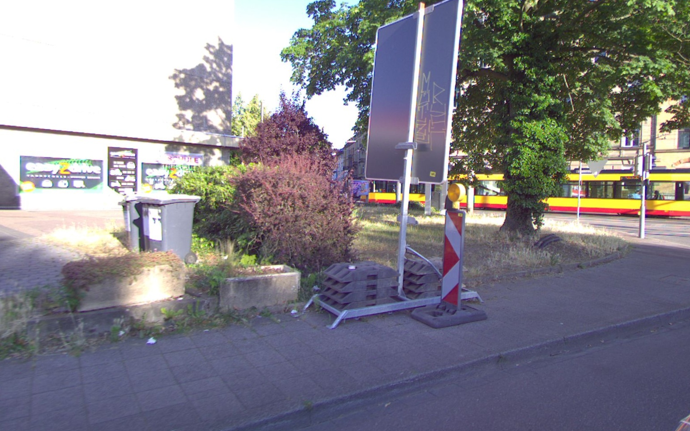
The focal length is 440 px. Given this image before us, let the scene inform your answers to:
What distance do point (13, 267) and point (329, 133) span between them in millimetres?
9305

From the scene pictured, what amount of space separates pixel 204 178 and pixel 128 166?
15.7m

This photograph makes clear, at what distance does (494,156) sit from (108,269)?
15288mm

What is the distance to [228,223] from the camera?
321 inches

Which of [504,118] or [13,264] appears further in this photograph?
[504,118]

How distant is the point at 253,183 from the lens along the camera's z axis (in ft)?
20.9

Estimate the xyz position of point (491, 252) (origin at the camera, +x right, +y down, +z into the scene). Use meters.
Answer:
(2.81, 0.69, 8.59)

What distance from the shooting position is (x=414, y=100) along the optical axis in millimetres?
5310

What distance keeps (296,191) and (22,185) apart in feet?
62.8

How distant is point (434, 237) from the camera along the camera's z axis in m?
10.3

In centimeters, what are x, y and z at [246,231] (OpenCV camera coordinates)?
(-155, 24, 697)

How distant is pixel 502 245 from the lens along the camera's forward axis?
9.52 meters

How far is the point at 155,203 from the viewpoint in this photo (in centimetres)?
646

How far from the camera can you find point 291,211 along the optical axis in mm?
6069

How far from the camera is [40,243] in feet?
27.5

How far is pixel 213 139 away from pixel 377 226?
1575cm

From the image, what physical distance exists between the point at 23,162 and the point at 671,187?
37.7 meters

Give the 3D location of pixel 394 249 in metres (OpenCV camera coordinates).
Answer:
(0.95, 0.62, 8.59)

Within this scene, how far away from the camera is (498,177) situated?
10890 millimetres

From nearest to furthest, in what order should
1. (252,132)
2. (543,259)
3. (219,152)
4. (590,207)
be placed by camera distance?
(543,259) → (252,132) → (219,152) → (590,207)

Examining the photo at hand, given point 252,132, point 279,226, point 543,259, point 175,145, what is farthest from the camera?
point 175,145

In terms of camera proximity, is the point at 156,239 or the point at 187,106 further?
the point at 187,106

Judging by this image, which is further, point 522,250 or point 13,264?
point 522,250
